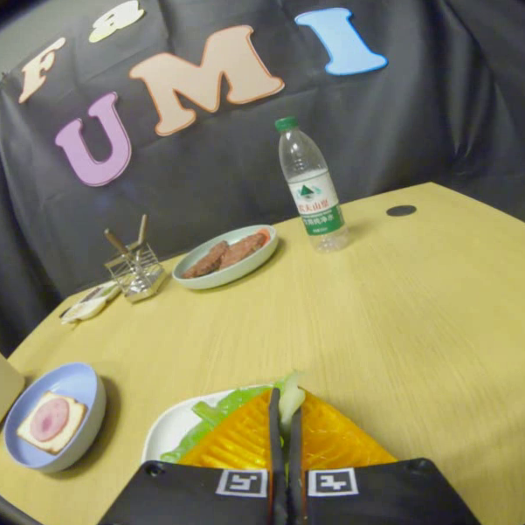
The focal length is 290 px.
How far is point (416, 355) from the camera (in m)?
0.22
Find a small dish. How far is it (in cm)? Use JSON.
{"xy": [235, 272], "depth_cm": 45.2}
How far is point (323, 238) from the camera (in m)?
0.44
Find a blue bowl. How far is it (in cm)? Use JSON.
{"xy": [72, 381], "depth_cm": 30.7}
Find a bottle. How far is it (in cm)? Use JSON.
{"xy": [301, 155], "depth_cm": 37.5}
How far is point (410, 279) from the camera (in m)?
0.32
